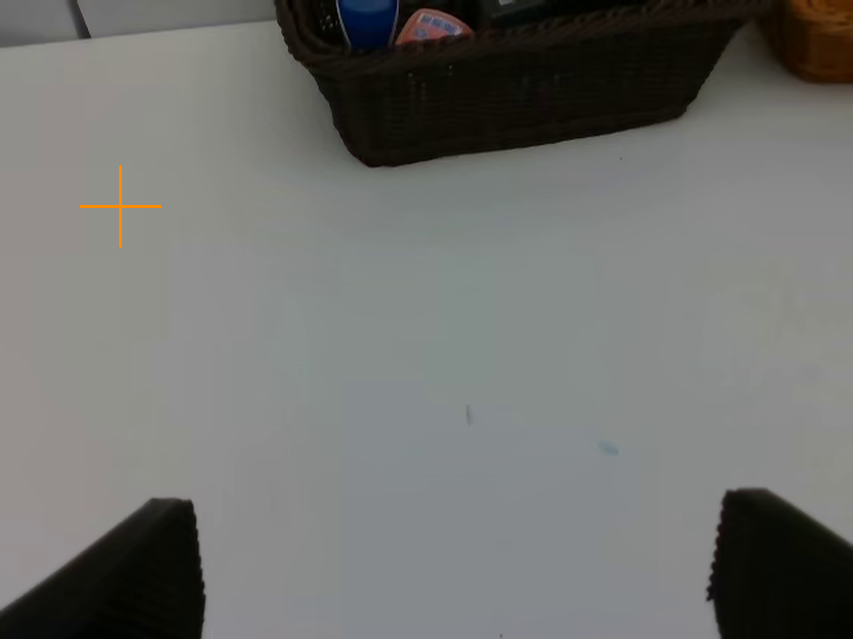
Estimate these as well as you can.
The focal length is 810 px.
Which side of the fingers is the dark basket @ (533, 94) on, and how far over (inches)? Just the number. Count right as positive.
2.2
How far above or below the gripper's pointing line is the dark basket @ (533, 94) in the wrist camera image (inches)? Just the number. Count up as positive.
0.6
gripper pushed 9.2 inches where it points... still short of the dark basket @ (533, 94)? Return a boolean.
True
